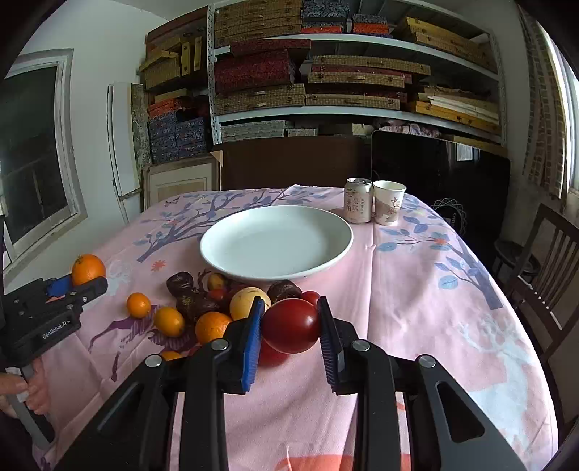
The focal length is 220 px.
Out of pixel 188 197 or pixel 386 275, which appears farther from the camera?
pixel 188 197

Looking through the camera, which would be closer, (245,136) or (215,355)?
(215,355)

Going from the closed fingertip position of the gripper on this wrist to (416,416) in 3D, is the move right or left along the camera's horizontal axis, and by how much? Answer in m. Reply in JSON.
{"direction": "right", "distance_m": 0.037}

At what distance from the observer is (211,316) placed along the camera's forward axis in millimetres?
204

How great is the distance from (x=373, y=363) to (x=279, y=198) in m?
0.570

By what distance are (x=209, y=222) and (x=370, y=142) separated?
0.978 meters

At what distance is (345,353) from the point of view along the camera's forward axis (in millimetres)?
72

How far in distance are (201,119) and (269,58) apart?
0.613 metres

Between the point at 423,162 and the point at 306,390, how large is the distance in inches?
46.84

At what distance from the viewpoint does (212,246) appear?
0.367 meters

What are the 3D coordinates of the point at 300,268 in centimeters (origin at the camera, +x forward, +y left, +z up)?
(33.1, -1.4, -3.1)

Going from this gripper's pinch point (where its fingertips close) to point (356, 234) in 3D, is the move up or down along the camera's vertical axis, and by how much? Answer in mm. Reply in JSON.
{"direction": "up", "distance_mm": 60}

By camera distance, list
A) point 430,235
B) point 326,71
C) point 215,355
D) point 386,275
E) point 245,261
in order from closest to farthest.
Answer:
point 215,355 < point 386,275 < point 245,261 < point 430,235 < point 326,71

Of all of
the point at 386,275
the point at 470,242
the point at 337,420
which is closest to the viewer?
the point at 337,420

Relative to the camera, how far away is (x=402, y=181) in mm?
1034

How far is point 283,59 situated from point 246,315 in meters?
1.214

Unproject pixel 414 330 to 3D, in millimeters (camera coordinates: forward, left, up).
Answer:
(214, -140, -95)

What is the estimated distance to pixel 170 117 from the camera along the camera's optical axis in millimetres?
1214

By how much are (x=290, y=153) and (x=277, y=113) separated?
251 mm

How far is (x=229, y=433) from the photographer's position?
0.133 metres

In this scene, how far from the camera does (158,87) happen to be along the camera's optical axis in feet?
3.624

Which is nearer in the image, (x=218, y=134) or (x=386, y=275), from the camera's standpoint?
(x=386, y=275)

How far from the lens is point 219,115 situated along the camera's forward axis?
112.6 cm

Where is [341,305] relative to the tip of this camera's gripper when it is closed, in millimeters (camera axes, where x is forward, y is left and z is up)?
(135, -61, -36)

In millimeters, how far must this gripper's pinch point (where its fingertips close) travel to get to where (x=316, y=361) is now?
107

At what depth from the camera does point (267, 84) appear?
37.71 inches

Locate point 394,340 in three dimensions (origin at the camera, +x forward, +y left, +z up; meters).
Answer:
(0.206, -0.111, -0.100)
